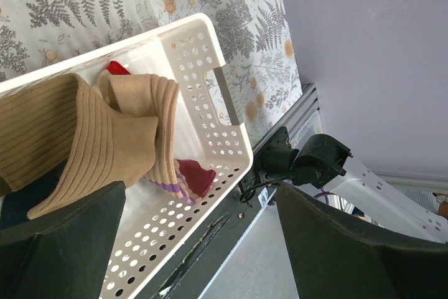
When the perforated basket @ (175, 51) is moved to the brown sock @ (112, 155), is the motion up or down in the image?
Down

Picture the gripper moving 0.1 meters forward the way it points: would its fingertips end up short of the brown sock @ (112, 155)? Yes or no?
No

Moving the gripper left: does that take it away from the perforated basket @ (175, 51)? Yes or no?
No

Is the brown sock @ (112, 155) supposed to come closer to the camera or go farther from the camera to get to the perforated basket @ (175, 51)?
Farther

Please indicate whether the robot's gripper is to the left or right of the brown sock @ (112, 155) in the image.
Right

